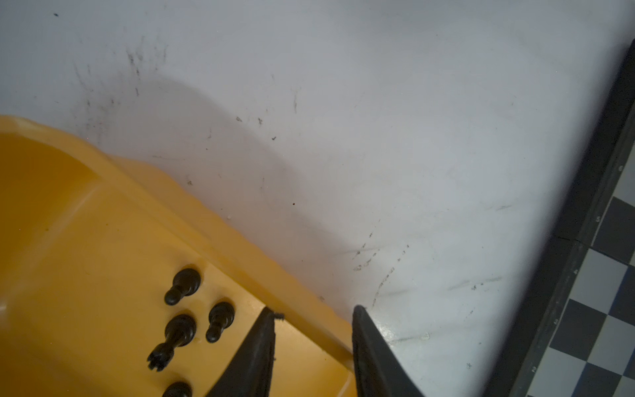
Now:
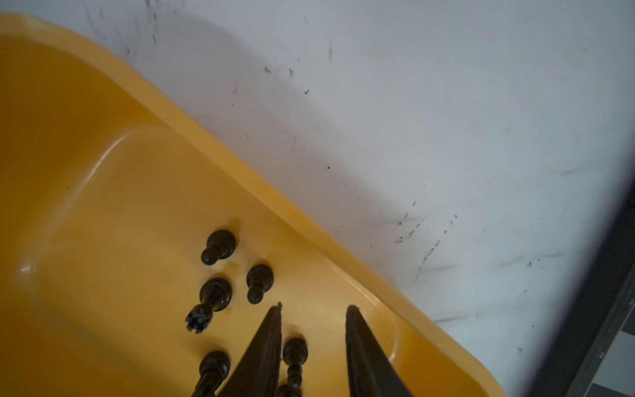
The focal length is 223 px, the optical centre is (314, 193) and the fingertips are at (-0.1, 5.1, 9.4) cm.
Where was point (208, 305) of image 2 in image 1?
[170, 343]
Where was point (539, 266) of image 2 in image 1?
[482, 289]
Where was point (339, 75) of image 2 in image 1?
[303, 124]
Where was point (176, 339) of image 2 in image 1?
[141, 371]
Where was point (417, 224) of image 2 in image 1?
[373, 253]
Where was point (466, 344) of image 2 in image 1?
[421, 361]
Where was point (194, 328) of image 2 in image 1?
[156, 366]
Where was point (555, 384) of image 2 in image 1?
[498, 396]
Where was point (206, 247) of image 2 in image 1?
[171, 286]
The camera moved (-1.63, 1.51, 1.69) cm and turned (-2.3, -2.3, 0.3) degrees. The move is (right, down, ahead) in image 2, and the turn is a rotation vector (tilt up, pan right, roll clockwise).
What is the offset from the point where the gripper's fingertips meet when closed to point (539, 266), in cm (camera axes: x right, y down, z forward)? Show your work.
Match in image 1: (482, 289)
Lens distortion: small
With the camera's turn undone = (482, 289) rotated by (2.3, 2.3, -0.3) degrees = (494, 280)
Shift in x = 494 - 539 = -45 px
Pixels from centre = 494 - 314 = 180 px
Depth = (focal length × move right - pixels from centre × move ahead) / shift = (223 × (-1.63) - 180 × 1.69) / (-45) = (-363.49 - 304.2) / (-45) = -667.69 / (-45) = 14.8 cm
Right of the camera ≈ 14.9 cm
Down from the camera ≈ 4.6 cm
Offset = (right, down, depth) - fingertips = (14.9, 4.6, 14.8) - (-0.1, 5.1, 9.4) = (15.0, -0.5, 5.4) cm
Would the fingertips close on that exact spot? no
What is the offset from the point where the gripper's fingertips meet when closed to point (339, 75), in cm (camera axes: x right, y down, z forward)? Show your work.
Match in image 1: (303, 124)
Lens distortion: small
With the camera's turn undone = (303, 124) rotated by (2.3, 2.3, -0.3) degrees = (311, 114)
Shift in y = 114 - 75 = 39 px
Pixels from centre = 114 - 193 = -79 px
Depth = (focal length × move down - pixels from centre × move ahead) / shift = (223 × 1.51 - (-79) × 1.69) / 39 = (336.73 - (-133.51)) / 39 = 470.24 / 39 = 12.1 cm
Right of the camera ≈ 1.3 cm
Down from the camera ≈ -6.0 cm
Offset = (right, down, depth) - fingertips = (1.3, -6.0, 12.1) - (-0.1, 5.1, 9.4) = (1.4, -11.1, 2.7) cm
Would the fingertips close on that exact spot? no
